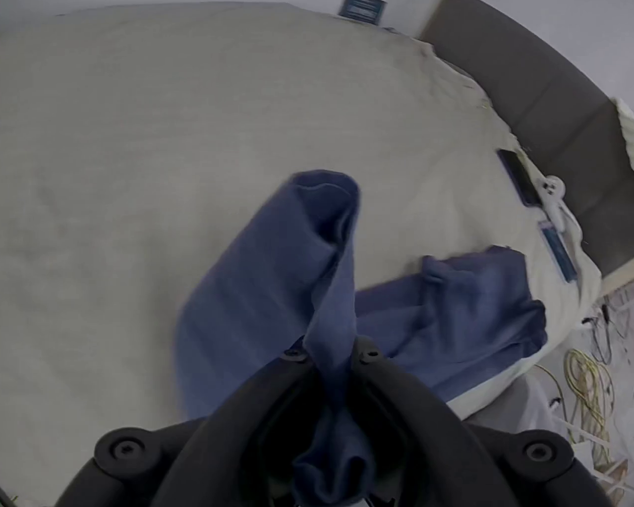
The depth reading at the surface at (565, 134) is 0.462 metres.
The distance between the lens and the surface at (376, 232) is 0.355 metres.
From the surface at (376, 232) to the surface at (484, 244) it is 0.201 metres.
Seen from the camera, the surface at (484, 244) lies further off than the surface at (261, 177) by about 0.064 metres.
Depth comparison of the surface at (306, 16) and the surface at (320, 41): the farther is the surface at (306, 16).
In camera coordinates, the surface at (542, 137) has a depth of 0.531 metres.
